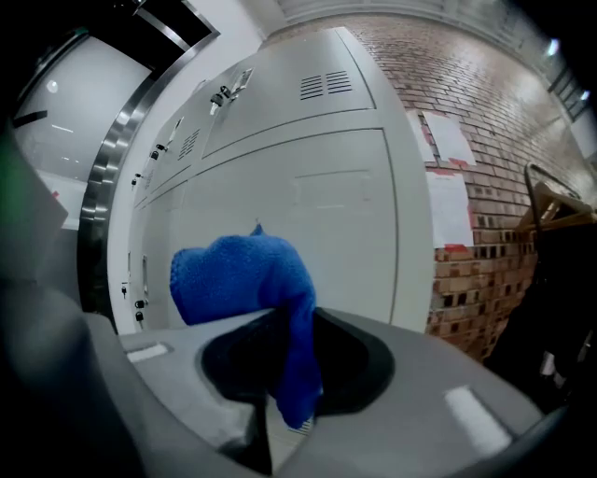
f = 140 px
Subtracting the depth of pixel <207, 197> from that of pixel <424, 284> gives -88 mm.
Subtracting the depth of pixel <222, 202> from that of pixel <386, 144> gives -58 mm.
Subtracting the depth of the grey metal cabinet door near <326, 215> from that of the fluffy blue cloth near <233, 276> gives -29 mm.
